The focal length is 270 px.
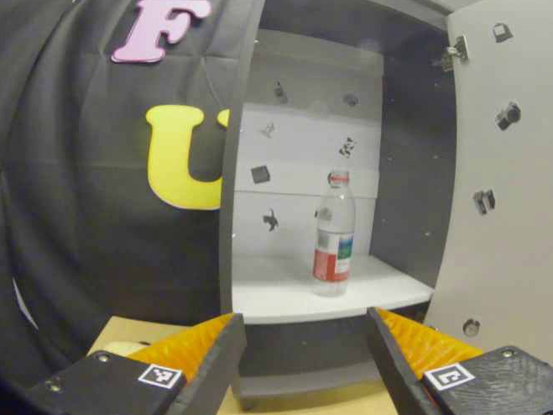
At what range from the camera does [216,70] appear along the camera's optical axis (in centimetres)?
70.7

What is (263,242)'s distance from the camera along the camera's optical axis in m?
0.656

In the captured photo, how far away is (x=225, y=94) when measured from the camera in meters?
0.723

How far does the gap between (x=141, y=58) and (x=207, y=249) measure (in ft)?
2.295

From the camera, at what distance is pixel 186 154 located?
69.8 centimetres

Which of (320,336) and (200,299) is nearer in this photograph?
(320,336)

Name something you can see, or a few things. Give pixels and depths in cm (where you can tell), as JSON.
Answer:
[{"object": "clear bottle", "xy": [334, 233]}, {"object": "white shelf", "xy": [282, 296], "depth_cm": 42.0}, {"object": "cabinet", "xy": [248, 128], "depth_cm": 61.2}]

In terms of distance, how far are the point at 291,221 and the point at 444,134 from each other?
0.414m

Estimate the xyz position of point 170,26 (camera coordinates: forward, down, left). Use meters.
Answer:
(0.642, -0.655, 0.374)

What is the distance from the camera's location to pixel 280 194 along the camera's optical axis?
2.113 ft

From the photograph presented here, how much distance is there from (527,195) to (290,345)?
1.796ft

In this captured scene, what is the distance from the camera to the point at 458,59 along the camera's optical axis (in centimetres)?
32.7

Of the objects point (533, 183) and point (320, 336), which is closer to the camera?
point (533, 183)

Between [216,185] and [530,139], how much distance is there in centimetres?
70.1

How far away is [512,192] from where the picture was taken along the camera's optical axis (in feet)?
0.847

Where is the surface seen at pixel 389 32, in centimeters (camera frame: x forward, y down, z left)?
(43.8, -44.1, -24.5)

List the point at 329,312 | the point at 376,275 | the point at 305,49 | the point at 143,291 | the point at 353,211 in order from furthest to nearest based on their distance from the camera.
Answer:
the point at 143,291 → the point at 305,49 → the point at 376,275 → the point at 353,211 → the point at 329,312

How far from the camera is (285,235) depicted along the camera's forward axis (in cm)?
66.1
